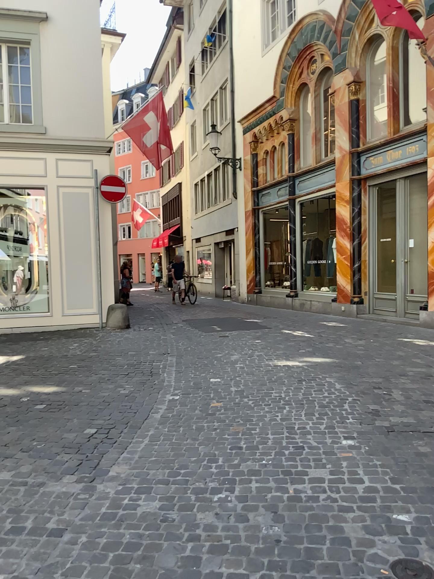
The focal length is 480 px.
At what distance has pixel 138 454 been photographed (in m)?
3.38

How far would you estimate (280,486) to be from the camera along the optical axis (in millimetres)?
2793

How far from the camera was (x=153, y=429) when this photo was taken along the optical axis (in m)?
3.89

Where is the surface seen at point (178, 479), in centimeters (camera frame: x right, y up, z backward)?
(-24, -117, -295)

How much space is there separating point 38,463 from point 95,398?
147 cm

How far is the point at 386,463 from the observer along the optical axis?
3.05 m

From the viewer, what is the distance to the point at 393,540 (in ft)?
7.38

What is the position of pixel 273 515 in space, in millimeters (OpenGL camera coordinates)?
(287, -1174, -2480)

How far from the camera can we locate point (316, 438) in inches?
138

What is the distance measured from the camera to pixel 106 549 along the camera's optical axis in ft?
7.43

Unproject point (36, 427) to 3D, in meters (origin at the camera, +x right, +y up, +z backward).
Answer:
(-1.49, -1.15, -3.95)

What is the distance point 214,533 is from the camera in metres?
2.34

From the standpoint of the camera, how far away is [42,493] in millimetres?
2828

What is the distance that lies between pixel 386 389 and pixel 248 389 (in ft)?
4.40

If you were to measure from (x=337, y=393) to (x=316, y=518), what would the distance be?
2.24 metres
